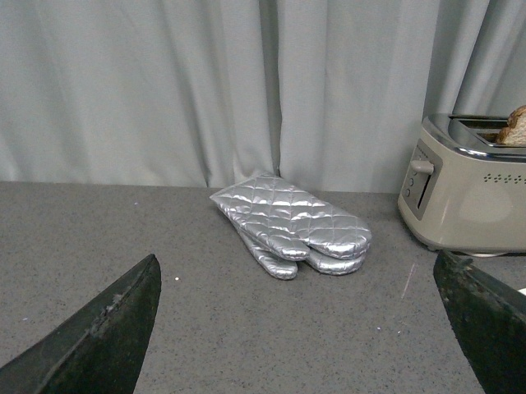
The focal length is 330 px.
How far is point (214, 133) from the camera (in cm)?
64.2
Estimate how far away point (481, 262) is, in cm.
52.5
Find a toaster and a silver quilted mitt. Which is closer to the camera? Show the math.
Toaster: pixel (463, 196), depth ~ 47.1 cm
Silver quilted mitt: pixel (280, 221), depth ~ 55.1 cm
Comparison: 47.1 < 55.1
Answer: toaster
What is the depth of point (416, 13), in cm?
50.3
